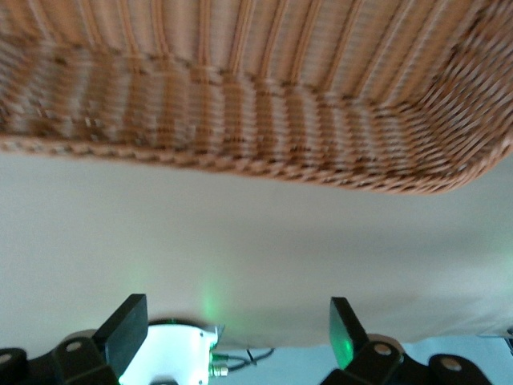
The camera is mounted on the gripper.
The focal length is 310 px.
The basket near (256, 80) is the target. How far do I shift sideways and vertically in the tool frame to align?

right: 0.009 metres; up: 0.133 metres

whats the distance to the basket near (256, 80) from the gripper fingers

about 0.141 metres

